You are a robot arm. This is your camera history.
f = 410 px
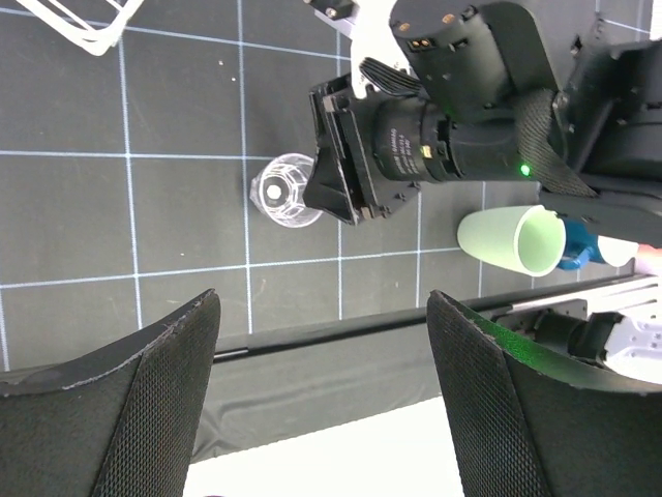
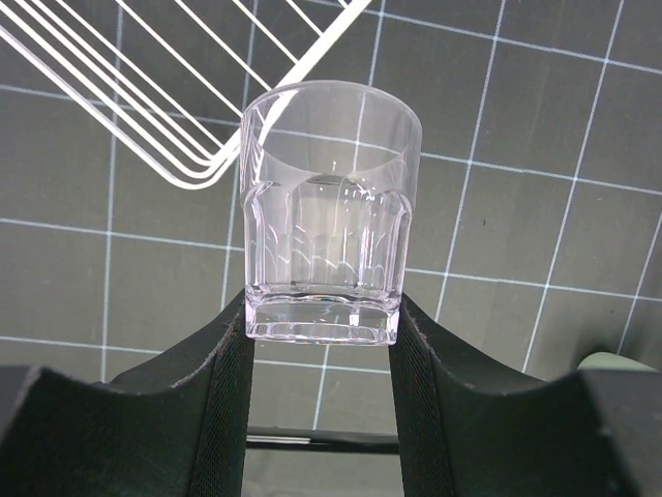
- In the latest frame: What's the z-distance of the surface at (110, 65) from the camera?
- 0.326 m
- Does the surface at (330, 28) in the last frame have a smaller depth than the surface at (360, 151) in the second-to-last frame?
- Nope
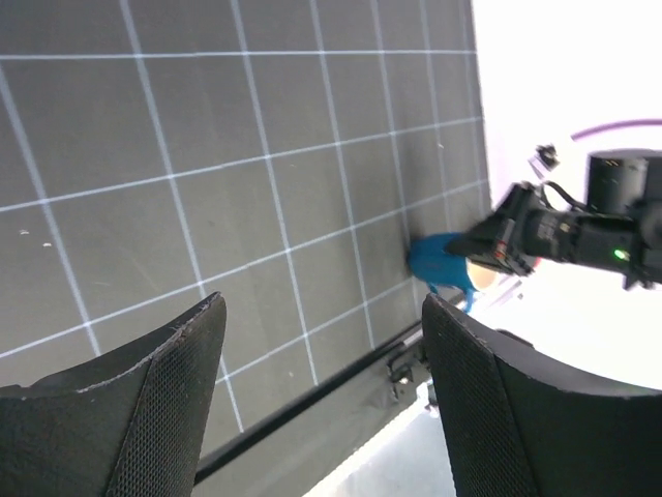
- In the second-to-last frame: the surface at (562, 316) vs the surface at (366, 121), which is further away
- The surface at (562, 316)
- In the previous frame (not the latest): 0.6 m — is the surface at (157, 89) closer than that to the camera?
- Yep
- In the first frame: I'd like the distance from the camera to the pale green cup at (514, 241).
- 0.426 m
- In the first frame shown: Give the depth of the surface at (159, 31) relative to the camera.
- 0.358 m
